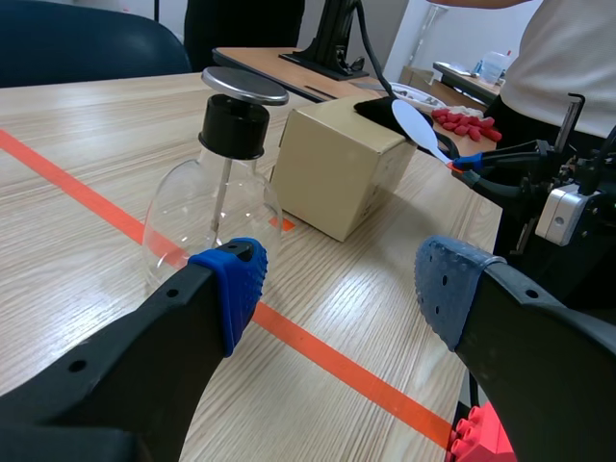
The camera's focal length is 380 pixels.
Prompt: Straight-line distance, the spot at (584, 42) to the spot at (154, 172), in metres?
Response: 0.781 metres.

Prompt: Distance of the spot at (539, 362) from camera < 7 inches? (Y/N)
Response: Y.

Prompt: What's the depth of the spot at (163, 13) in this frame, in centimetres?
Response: 201.4 centimetres.

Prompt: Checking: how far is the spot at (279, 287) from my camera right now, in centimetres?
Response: 31.3 centimetres.

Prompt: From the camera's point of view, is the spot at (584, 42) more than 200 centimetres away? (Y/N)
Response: N.

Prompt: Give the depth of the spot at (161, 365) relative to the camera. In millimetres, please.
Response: 84 millimetres.

